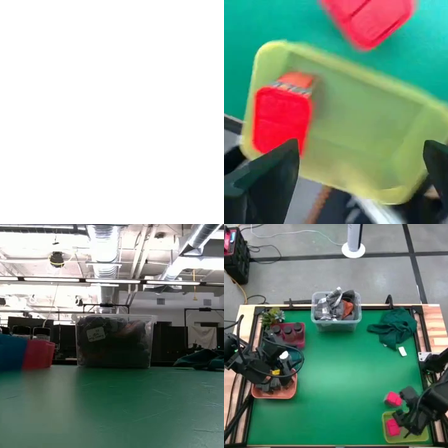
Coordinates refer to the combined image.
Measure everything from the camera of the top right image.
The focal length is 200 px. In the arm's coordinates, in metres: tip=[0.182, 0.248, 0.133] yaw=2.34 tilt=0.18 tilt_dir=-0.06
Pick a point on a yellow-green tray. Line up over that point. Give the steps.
Yellow-green tray: at (391, 143)
Going straight down, the gripper lands at: (369, 77)
Gap right in the image ≈ 0.034 m
Gap up in the image ≈ -0.086 m
Image right, in the arm's axes = (cos(yaw), sin(yaw)) = (cos(2.34), sin(2.34)) = (-0.696, 0.718)
Image up, in the arm's axes = (-sin(yaw), cos(yaw)) = (-0.718, -0.696)
Move = gap right × image right + gap up × image up = 0.034 × (-0.696, 0.718) + (-0.086) × (-0.718, -0.696) = (0.038, 0.084) m
Target = tip + move = (0.182, 0.248) + (0.038, 0.084) = (0.220, 0.332) m
Length of the move = √(0.038² + 0.084²) = 0.092 m
Lined up to begin with (within 0.02 m)? 0.092 ≥ 0.02, so no
